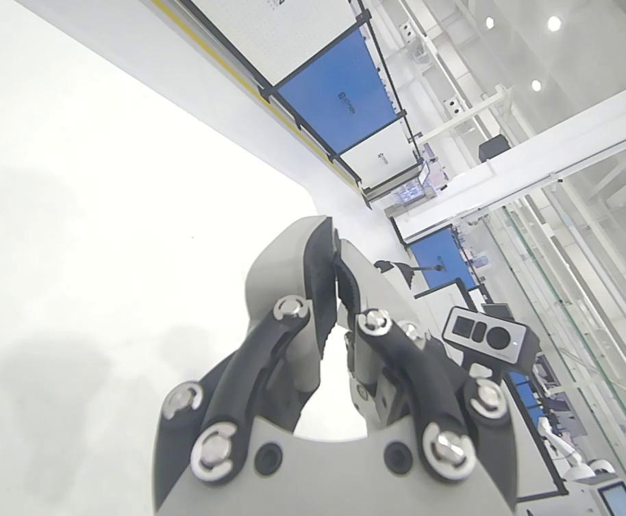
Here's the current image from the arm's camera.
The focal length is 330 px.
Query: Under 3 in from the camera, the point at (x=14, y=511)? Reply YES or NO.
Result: NO
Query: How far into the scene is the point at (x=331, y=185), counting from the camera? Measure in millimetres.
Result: 2909
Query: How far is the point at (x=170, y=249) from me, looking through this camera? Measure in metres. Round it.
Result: 0.33
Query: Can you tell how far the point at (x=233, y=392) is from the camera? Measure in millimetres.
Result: 77
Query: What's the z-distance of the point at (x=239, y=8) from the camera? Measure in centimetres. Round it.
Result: 169
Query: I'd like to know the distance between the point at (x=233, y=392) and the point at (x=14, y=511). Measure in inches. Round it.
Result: 8
